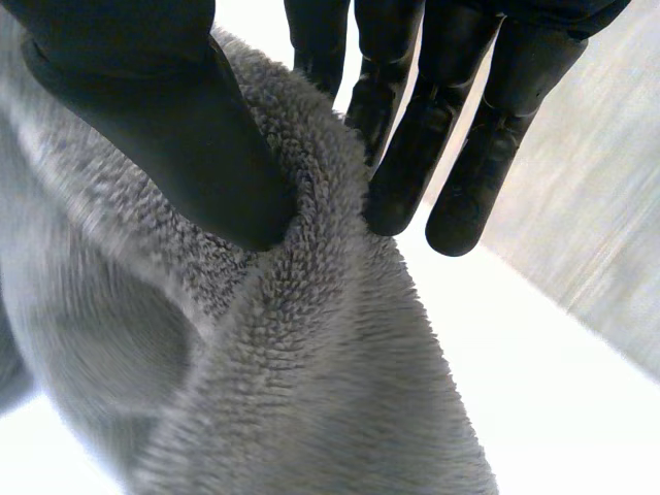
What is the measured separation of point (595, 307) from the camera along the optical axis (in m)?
0.566

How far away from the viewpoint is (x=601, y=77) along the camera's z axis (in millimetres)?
553

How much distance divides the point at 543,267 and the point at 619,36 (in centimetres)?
32.9

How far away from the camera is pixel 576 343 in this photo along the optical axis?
22.12 inches

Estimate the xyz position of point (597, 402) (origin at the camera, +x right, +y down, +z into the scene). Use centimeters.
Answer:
(30.8, 18.0, 45.7)

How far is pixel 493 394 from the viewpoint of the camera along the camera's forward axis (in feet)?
1.376

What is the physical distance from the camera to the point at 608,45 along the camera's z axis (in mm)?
546

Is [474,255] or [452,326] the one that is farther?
[474,255]

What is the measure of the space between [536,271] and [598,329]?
11.5 centimetres

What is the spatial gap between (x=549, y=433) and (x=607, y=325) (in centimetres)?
24.8

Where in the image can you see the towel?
(310,362)

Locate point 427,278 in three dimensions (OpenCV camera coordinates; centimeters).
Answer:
(14.7, 5.1, 59.2)

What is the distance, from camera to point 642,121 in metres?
0.517

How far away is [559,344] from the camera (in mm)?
544

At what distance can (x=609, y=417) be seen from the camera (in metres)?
0.443

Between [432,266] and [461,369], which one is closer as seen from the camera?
[461,369]

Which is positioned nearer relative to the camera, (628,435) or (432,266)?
(628,435)

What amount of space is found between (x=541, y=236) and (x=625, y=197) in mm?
121
